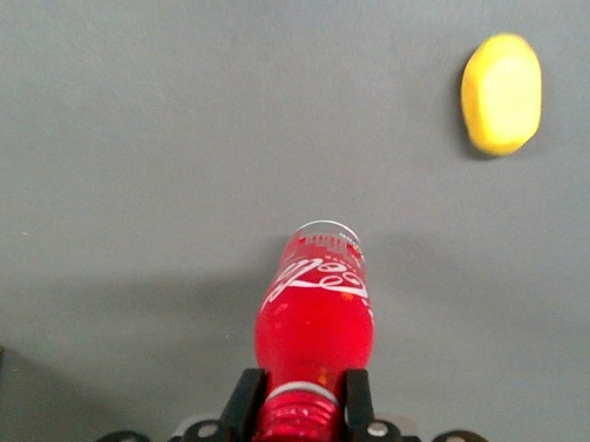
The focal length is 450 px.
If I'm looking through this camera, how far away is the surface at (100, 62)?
About 0.361 m
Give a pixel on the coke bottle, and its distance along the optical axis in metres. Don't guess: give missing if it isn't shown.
(312, 315), 0.167 m
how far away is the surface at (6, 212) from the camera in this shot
About 0.389 m
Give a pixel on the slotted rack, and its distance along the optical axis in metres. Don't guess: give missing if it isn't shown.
missing
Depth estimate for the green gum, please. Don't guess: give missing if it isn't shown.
missing
